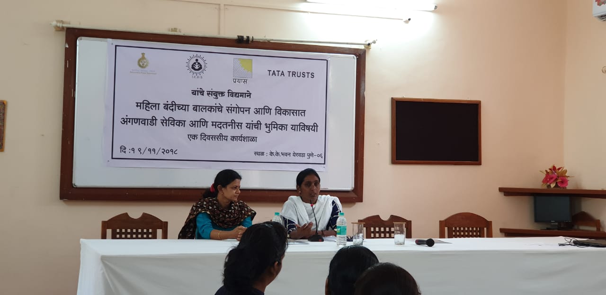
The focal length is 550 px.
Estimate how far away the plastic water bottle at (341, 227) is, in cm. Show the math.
Edge pixels: (341, 211), (341, 247)
True size ≈ 20.5 cm
Size in pixels = 247 - 211 = 36 px
Depth = focal length · true size / size in pixels = 550 · 20.5 / 36 = 313.2 cm
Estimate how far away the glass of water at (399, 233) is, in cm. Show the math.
Edge pixels: (399, 222), (399, 245)
True size ≈ 13.9 cm
Size in pixels = 245 - 222 = 23 px
Depth = focal length · true size / size in pixels = 550 · 13.9 / 23 = 332.4 cm
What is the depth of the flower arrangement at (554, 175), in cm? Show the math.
Edge pixels: (543, 176), (571, 176)
True size ≈ 25.0 cm
Size in pixels = 571 - 543 = 28 px
Depth = focal length · true size / size in pixels = 550 · 25.0 / 28 = 491.1 cm
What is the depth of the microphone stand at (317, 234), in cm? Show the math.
Edge pixels: (312, 204), (311, 241)
True size ≈ 23.1 cm
Size in pixels = √((312 - 311)² + (241 - 204)²) = 37 px
Depth = focal length · true size / size in pixels = 550 · 23.1 / 37 = 343.4 cm
